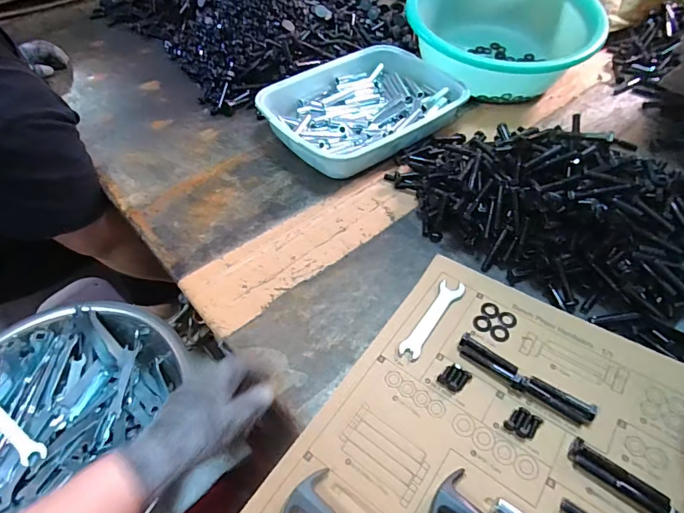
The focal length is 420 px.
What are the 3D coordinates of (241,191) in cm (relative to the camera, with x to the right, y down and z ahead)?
(-15.4, -9.9, 65.2)

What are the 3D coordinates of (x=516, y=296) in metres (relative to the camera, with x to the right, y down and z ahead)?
(0.199, 0.045, 0.483)

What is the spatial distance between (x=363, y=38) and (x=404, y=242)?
0.608m

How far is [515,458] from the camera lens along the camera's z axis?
376 mm

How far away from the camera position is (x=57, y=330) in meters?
0.637

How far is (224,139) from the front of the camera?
0.741m

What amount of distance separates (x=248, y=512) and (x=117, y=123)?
73.1 centimetres

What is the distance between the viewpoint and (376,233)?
0.590 m

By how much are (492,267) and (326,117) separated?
1.283 feet

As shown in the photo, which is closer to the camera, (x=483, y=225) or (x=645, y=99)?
(x=483, y=225)

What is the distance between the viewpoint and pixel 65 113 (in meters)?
0.603

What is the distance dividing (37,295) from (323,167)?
0.729 meters

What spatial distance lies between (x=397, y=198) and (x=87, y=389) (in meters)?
0.544

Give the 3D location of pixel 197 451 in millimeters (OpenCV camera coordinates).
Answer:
(-108, 145, 316)

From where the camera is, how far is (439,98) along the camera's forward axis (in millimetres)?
748

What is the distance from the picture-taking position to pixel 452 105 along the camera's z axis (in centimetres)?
73.0

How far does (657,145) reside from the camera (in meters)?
0.705

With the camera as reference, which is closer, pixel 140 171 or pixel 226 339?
pixel 226 339

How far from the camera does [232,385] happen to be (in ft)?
1.200

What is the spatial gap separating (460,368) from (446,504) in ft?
0.414

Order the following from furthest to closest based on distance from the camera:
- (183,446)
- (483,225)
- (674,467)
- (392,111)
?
(392,111) > (483,225) > (674,467) > (183,446)

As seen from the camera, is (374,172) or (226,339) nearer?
(226,339)

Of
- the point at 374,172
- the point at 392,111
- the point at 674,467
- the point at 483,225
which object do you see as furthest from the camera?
the point at 392,111
